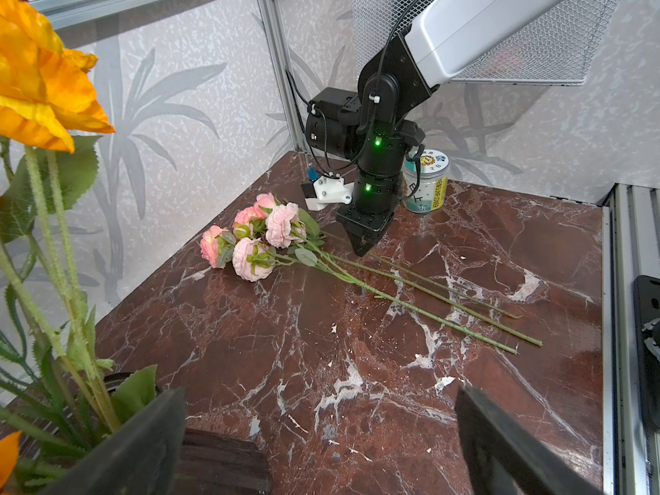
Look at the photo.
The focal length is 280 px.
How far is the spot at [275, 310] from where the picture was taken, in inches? About 18.0 in
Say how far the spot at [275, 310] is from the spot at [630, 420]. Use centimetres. About 44.3 cm
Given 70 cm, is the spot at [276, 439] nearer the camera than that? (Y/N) Y
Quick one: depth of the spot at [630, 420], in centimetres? About 30.7 cm
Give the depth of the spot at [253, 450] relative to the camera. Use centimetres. About 31.0 cm
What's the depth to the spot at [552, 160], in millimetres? About 561 mm
